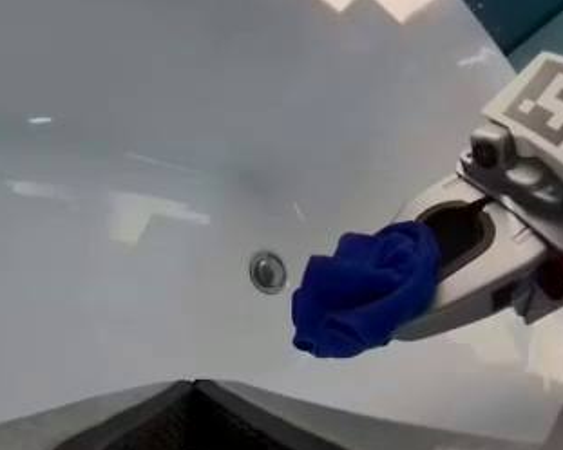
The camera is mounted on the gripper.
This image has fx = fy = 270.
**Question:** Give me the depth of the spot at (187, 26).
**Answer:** around 274 millimeters

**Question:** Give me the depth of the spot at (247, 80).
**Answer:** around 348 millimeters

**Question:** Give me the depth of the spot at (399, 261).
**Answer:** around 144 millimeters

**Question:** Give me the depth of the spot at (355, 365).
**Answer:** around 407 millimeters

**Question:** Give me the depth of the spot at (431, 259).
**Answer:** around 145 millimeters

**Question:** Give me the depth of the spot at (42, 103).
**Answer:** around 257 millimeters

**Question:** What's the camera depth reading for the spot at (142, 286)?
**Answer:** around 298 millimeters

